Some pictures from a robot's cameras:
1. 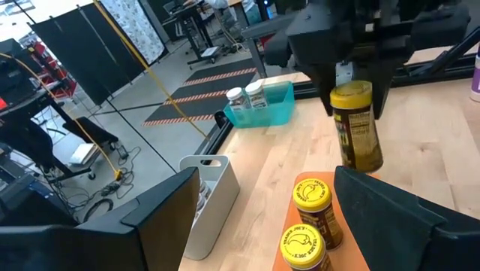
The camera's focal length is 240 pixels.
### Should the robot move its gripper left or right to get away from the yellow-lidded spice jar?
left

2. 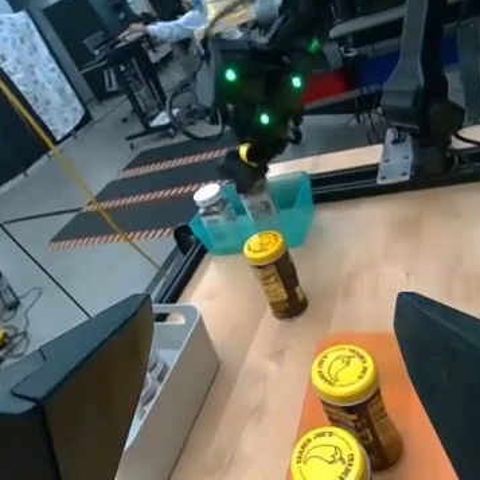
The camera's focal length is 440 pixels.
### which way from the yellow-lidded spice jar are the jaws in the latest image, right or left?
left

